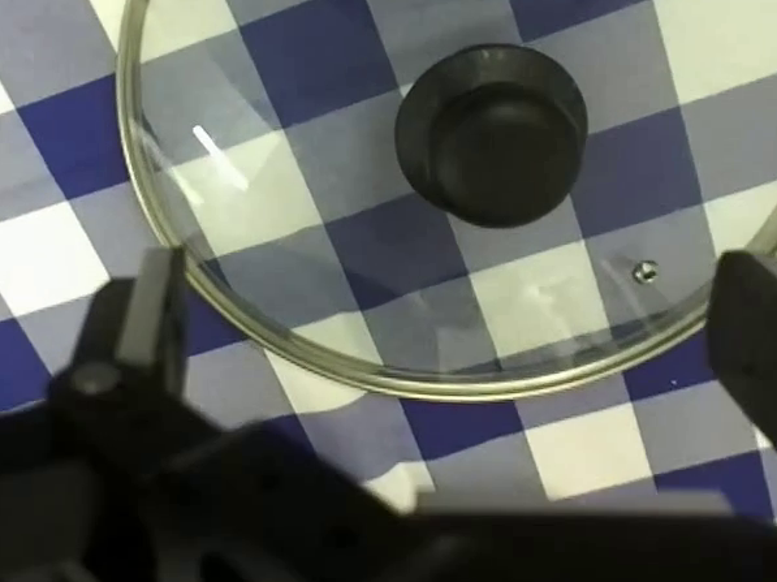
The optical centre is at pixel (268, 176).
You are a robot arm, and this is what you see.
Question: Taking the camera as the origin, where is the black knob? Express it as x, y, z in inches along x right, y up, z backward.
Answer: [2.7, 0.3, -10.8]

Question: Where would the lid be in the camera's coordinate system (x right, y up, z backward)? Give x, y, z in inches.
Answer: [3.0, 2.1, -12.3]

